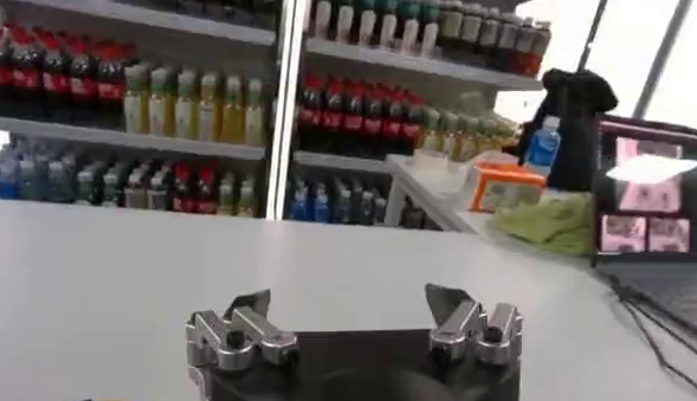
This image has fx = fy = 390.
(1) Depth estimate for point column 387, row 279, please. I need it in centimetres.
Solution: 48.2 cm.
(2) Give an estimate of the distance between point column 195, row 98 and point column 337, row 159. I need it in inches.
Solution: 19.3 in.
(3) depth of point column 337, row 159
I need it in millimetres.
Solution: 1332 mm.
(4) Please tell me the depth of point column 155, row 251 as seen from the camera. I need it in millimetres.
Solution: 447 mm.
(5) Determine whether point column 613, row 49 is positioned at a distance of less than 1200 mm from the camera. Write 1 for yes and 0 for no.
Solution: 0
